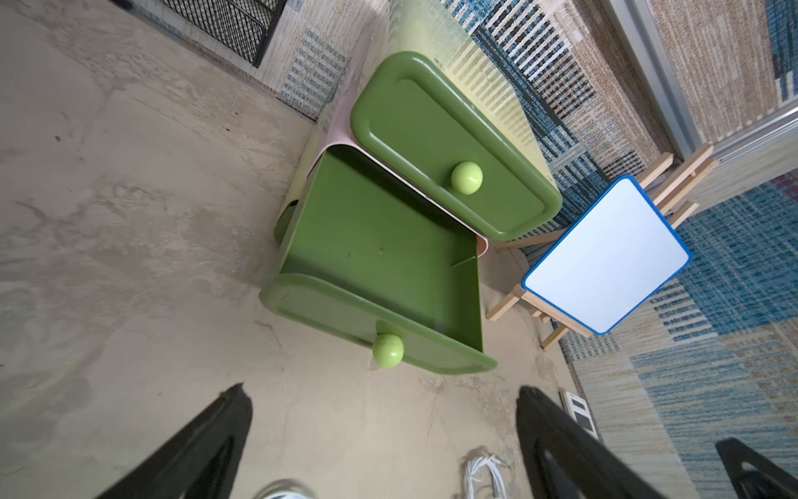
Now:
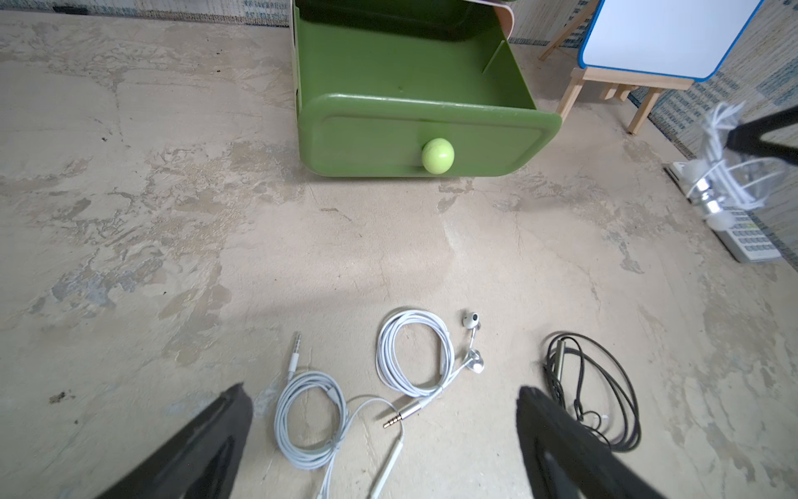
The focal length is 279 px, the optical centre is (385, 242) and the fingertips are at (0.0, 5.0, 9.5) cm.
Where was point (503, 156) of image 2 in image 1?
[443, 366]
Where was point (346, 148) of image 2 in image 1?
[306, 308]
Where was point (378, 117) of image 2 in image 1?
[349, 305]
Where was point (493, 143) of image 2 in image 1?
[439, 356]
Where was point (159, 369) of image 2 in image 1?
out of view
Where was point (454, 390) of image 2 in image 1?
out of view
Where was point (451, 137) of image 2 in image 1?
[405, 339]
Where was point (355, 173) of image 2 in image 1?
[306, 319]
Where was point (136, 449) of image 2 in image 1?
out of view
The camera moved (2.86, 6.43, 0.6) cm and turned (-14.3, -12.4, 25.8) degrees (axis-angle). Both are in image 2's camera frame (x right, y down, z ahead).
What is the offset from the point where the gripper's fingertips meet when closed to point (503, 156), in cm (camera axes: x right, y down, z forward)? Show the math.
Match in image 1: (443, 366)
Lens distortion: small, but non-square pixels can throw off triangulation
Depth ≈ 22.9 cm
Right of the camera ≈ 9.7 cm
Down from the camera ≈ -6.6 cm
Offset = (right, down, depth) - fingertips = (9.7, -6.6, 22.9) - (0.0, 5.0, 9.5) = (9.7, -11.6, 13.4) cm
Between the fingers? no
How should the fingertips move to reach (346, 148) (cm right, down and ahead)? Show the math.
Match in image 1: (306, 308)
Lens distortion: small, but non-square pixels can throw off triangulation
Depth ≈ 19.3 cm
Right of the camera ≈ -2.7 cm
Down from the camera ≈ -6.1 cm
Offset = (right, down, depth) - fingertips = (-2.7, -6.1, 19.3) - (0.0, 5.0, 9.5) = (-2.7, -11.1, 9.8) cm
Between the fingers? no
